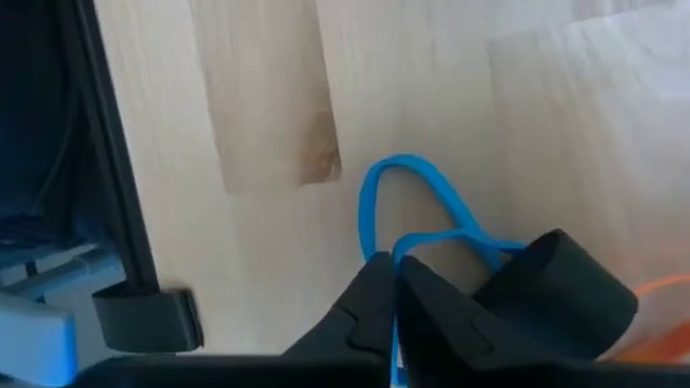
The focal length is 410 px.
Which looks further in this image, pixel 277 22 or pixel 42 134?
pixel 42 134

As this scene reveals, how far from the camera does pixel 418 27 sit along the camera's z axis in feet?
0.364

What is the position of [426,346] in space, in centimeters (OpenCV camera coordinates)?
(1.6, 2.9, 7.8)

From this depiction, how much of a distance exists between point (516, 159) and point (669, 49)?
0.133 ft

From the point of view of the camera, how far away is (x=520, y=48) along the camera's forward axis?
102mm

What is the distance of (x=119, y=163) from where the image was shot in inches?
6.65

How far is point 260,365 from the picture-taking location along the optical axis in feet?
0.115

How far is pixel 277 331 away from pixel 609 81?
0.129 metres

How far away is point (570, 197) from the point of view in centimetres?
10.3

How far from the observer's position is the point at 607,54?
0.094 m

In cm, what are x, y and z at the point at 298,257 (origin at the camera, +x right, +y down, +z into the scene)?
(-1.6, 2.2, 14.1)

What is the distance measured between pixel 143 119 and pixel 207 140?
0.032 metres

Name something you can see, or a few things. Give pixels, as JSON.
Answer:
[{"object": "orange band", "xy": [686, 330]}, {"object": "blue band", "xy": [415, 210]}]

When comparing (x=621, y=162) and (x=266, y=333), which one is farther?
(x=266, y=333)

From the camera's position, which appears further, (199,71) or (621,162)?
(199,71)

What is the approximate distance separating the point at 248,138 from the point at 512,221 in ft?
0.289

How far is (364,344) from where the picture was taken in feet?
0.198

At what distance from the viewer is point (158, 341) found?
0.552ft
